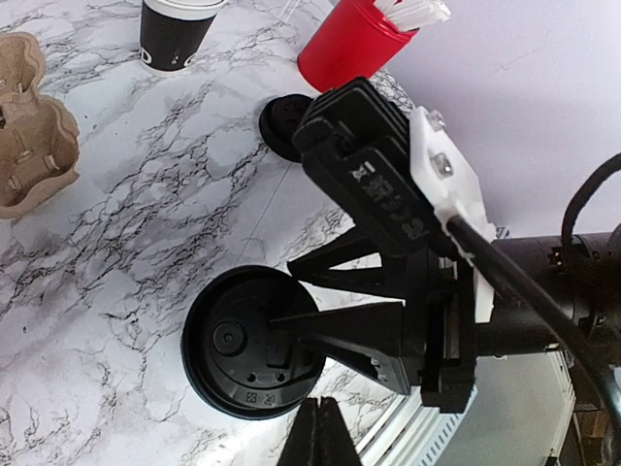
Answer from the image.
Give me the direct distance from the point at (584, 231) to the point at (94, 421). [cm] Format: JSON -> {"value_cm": 79.0}
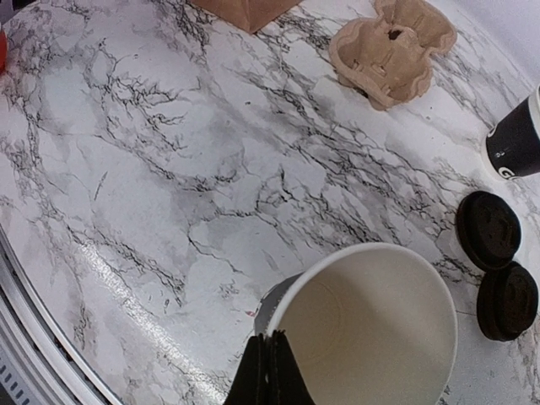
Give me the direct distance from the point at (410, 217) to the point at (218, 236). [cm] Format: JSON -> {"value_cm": 17.8}
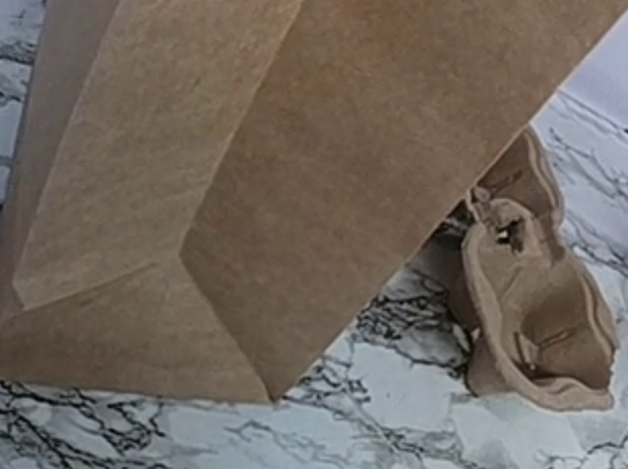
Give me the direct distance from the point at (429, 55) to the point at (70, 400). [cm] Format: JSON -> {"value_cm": 17.0}
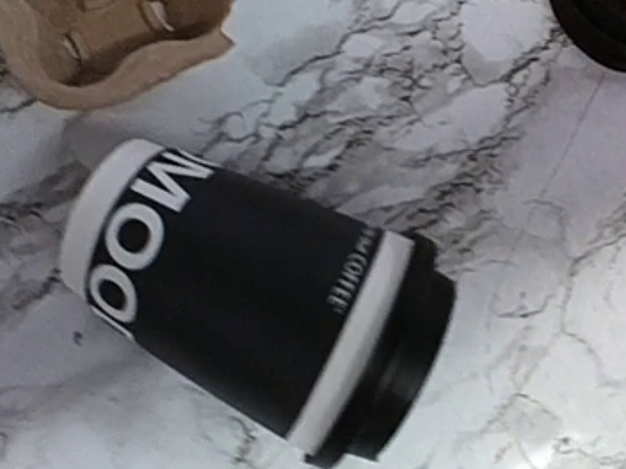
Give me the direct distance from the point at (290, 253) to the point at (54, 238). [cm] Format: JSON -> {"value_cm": 11.9}
